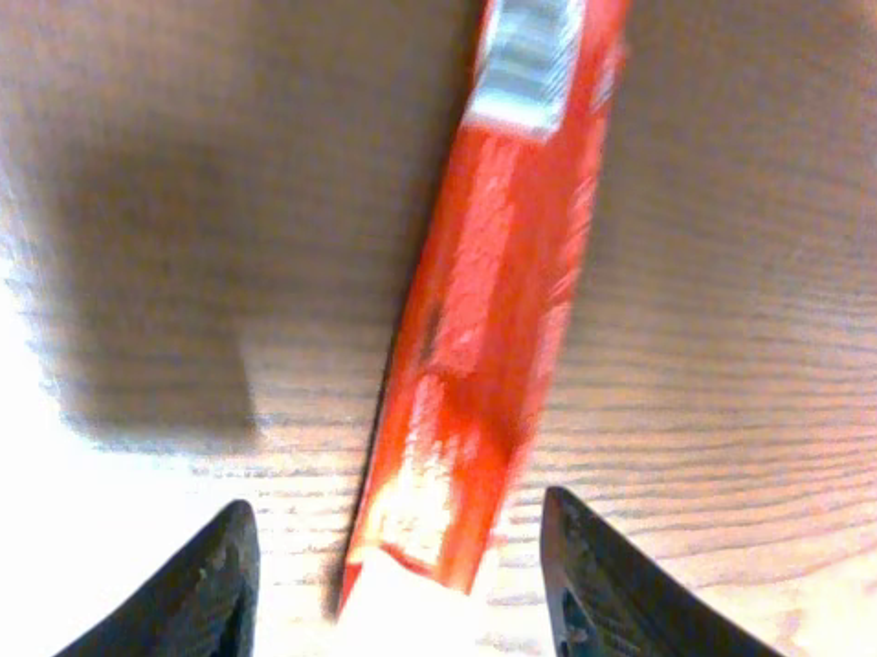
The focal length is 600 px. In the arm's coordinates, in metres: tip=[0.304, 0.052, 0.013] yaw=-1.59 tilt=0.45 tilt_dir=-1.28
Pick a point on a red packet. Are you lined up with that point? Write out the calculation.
Red packet: at (487, 314)
Going straight down, the gripper lands at: (328, 467)
Error right in the image ≈ 0.024 m
Error up in the image ≈ 0.032 m
Image right, in the arm's axes = (cos(yaw), sin(yaw)) = (cos(-1.59), sin(-1.59)) = (-0.019, -1.000)
Image up, in the arm's axes = (-sin(yaw), cos(yaw)) = (1.000, -0.019)
Move = error right × image right + error up × image up = 0.024 × (-0.019, -1.000) + 0.032 × (1.000, -0.019) = (0.032, -0.025) m
New position = tip + move = (0.304, 0.052) + (0.032, -0.025) = (0.336, 0.027) m
Length of the move = √(0.032² + (-0.025)²) = 0.041 m
Lined up (within 0.02 m)? 0.041 ≥ 0.02, so no
